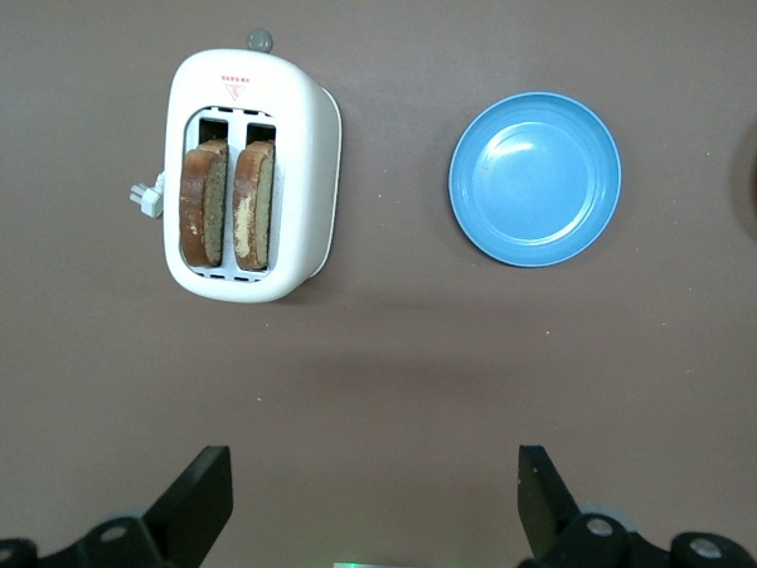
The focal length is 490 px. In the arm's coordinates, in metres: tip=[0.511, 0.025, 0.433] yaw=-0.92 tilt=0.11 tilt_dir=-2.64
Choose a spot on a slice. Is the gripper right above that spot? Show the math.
Slice: at (203, 187)
Where the gripper would land: (405, 249)
Gap right in the image ≈ -0.152 m
Gap up in the image ≈ 0.084 m
Image right, in the arm's axes = (cos(yaw), sin(yaw)) = (cos(-0.92), sin(-0.92)) = (0.606, -0.796)
Image up, in the arm's axes = (-sin(yaw), cos(yaw)) = (0.796, 0.606)
Move = gap right * image right + gap up * image up = -0.152 * (0.606, -0.796) + 0.084 * (0.796, 0.606) = (-0.025, 0.172) m
Target = tip + move = (0.511, 0.025) + (-0.025, 0.172) = (0.486, 0.197) m
Length of the move = sqrt((-0.025)^2 + 0.172^2) = 0.174 m
Lined up (within 0.02 m)? 0.174 >= 0.02, so no
